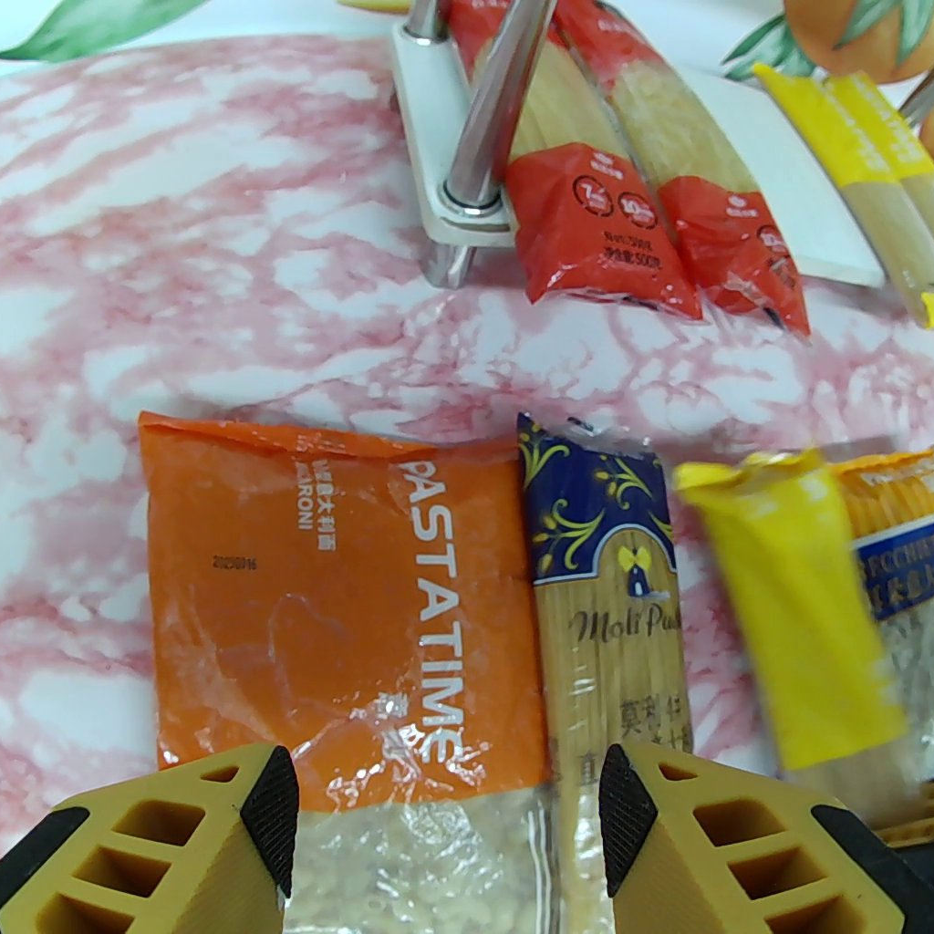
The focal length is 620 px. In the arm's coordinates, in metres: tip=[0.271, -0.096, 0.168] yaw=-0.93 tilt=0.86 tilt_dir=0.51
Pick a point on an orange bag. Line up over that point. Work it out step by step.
Orange bag: at (336, 586)
Where the gripper would land: (362, 725)
Error right in the image ≈ -0.009 m
Error up in the image ≈ 0.049 m
Image right, in the arm's axes = (cos(yaw), sin(yaw)) = (cos(-0.93), sin(-0.93)) = (0.598, -0.802)
Image up, in the arm's axes = (-sin(yaw), cos(yaw)) = (0.802, 0.598)
Move = error right × image right + error up × image up = -0.009 × (0.598, -0.802) + 0.049 × (0.802, 0.598) = (0.034, 0.037) m
Target = tip + move = (0.271, -0.096) + (0.034, 0.037) = (0.305, -0.059) m
Length of the move = √(0.034² + 0.037²) = 0.050 m
Already lined up (within 0.02 m)? 0.050 ≥ 0.02, so no
